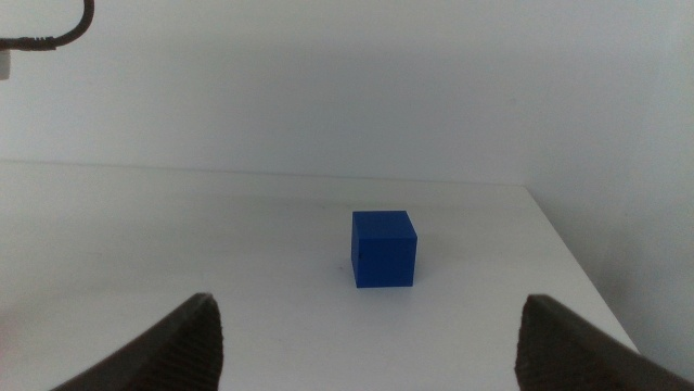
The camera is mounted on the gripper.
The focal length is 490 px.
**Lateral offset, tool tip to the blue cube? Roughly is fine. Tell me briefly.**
Should be 1 inch to the right.

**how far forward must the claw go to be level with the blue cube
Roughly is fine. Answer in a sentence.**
That'd be 11 inches.

